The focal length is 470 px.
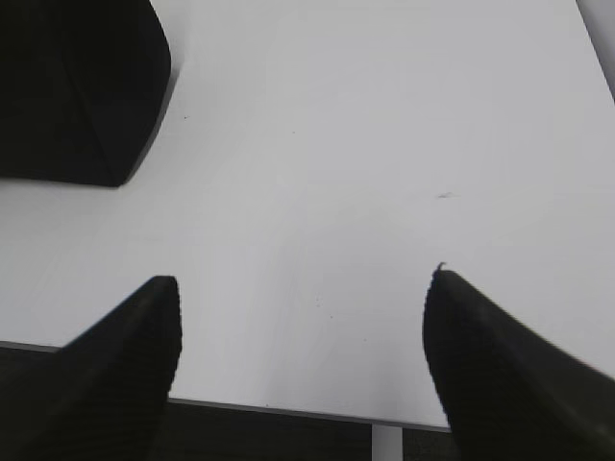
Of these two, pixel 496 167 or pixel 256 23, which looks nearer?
pixel 496 167

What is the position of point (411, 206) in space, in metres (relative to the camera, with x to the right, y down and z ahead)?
(0.082, -0.006, 0.377)

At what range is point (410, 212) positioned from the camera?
0.374 meters

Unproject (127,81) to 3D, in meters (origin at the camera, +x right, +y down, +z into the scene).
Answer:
(-0.139, -0.101, 0.363)

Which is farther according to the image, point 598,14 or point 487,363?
point 598,14

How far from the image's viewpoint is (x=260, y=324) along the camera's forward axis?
0.325 m

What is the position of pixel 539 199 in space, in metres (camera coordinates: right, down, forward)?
(0.184, -0.011, 0.381)

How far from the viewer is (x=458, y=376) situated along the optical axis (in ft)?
0.331

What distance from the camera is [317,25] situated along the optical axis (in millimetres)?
501

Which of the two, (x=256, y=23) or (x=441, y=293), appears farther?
(x=256, y=23)

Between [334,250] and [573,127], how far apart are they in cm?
24.9

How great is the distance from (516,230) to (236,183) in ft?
0.734

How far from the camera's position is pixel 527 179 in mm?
392

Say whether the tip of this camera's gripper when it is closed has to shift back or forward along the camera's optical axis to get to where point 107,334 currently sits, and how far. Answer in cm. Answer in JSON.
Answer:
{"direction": "back", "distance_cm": 3.3}

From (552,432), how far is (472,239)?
0.308m

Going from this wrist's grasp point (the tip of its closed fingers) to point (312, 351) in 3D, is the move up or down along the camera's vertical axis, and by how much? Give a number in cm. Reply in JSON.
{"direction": "down", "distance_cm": 6.7}

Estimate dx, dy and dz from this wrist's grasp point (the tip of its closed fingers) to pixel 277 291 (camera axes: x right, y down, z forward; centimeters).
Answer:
(-2.2, 3.1, 21.7)

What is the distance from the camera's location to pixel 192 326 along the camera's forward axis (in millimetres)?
324

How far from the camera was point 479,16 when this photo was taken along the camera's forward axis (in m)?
0.509

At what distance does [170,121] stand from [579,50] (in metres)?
0.410

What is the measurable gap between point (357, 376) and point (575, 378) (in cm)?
24.5

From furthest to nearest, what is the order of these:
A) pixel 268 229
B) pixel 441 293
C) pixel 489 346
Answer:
pixel 268 229 > pixel 441 293 > pixel 489 346

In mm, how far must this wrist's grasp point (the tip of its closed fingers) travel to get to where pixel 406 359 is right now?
214

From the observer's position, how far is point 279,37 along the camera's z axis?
1.609 ft

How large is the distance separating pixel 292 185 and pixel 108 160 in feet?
0.474

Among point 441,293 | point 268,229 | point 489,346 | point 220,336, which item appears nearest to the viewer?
point 489,346

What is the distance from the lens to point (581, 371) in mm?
77
